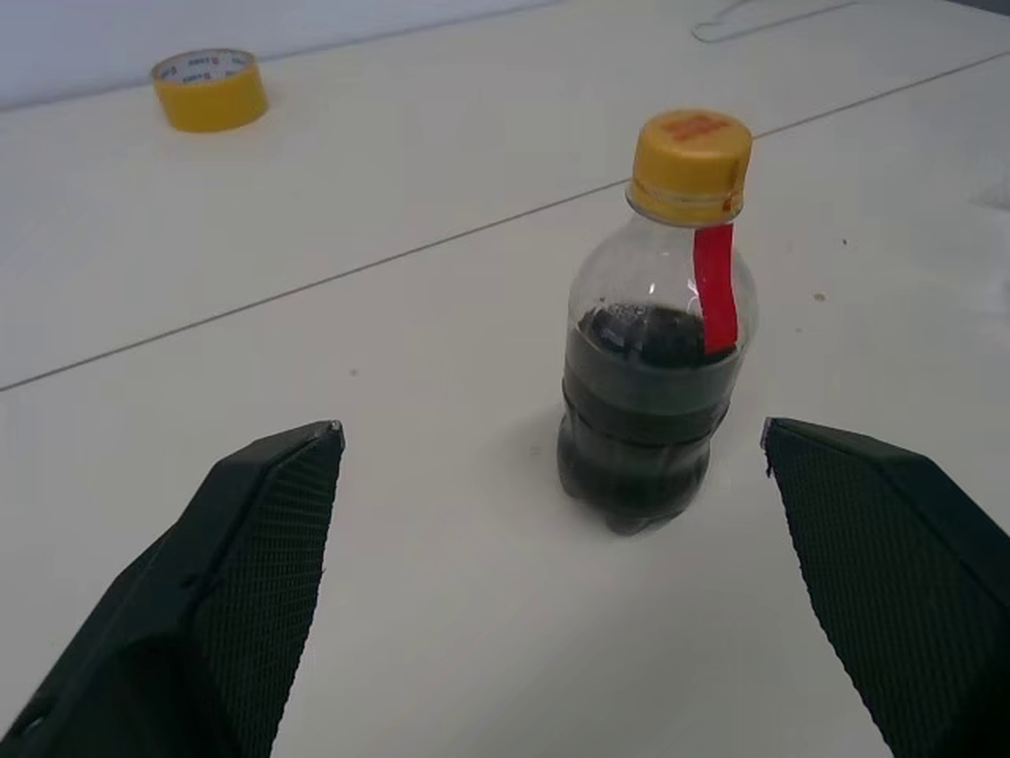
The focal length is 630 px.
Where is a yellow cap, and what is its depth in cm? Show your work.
Position in the image: (692, 157)
Opposite edges: (679, 223), (702, 111)
Size in the image = √((702 - 679)² + (223 - 111)²) = 114 px
Actual size ≈ 2.9 cm
Distance from the camera = focal length · actual size / size in the image = 630 · 2.9 / 114 = 16.0 cm
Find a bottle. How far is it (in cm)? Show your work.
Position in the image: (660, 300)
Opposite edges: (572, 290), (745, 348)
Size in the image = √((745 - 572)² + (348 - 290)²) = 182 px
Actual size ≈ 5.8 cm
Distance from the camera = focal length · actual size / size in the image = 630 · 5.8 / 182 = 20.1 cm
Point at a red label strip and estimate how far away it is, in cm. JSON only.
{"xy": [714, 243], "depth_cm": 16.7}
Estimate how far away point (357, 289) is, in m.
0.371
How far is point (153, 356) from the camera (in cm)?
33.7
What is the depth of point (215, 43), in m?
0.618
